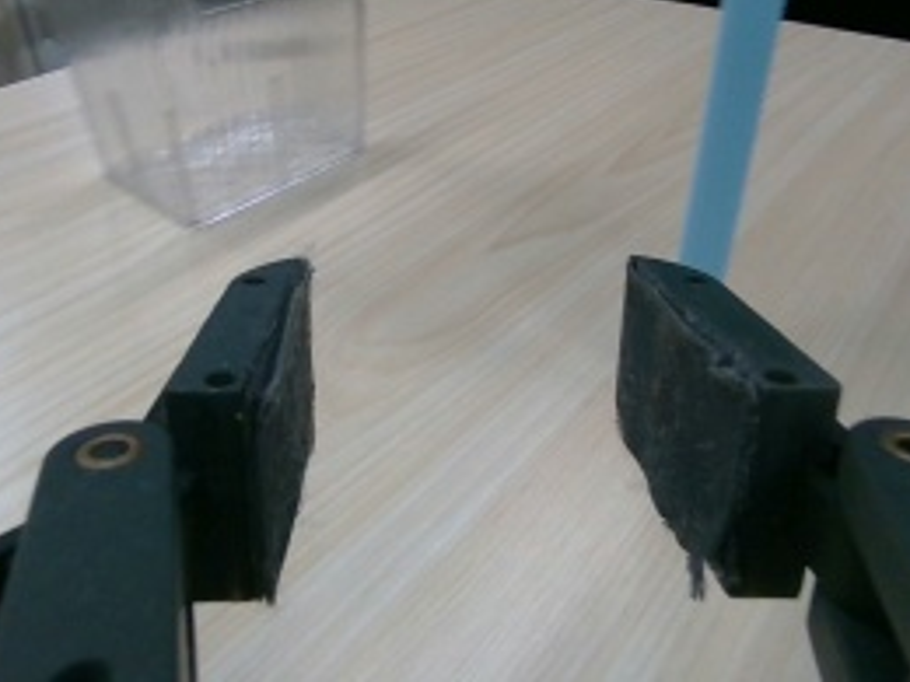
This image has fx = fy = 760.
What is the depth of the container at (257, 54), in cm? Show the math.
Actual size ≈ 11.9 cm
Edges: (73, 68), (360, 27)
Apparent size = √((360 - 73)² + (68 - 27)²) = 290 px
Depth = focal length · actual size / apparent size = 760 · 11.9 / 290 = 31.2 cm
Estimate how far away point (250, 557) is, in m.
0.07
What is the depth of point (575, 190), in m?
0.33
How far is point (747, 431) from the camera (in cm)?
7.1
